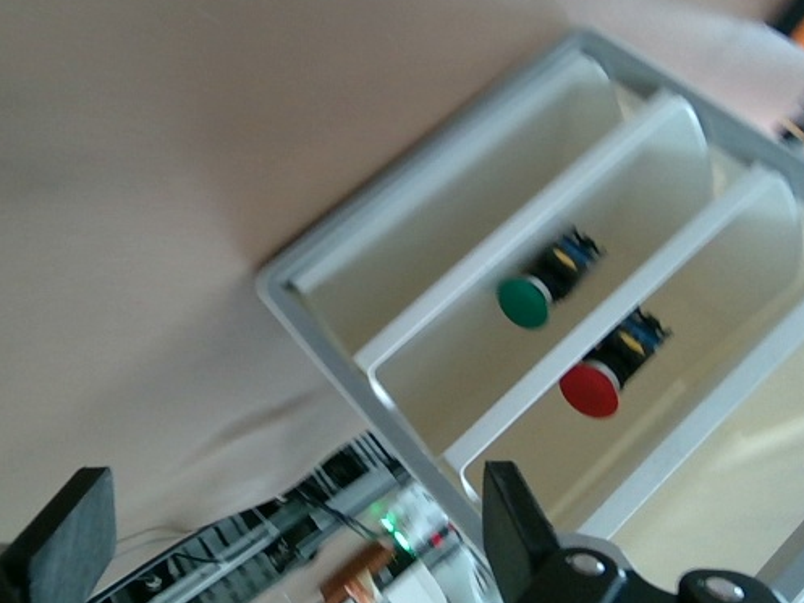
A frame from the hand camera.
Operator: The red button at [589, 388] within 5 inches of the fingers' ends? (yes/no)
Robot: No.
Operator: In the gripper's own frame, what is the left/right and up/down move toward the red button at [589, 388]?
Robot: Right: 6.6 inches and down: 2.0 inches.
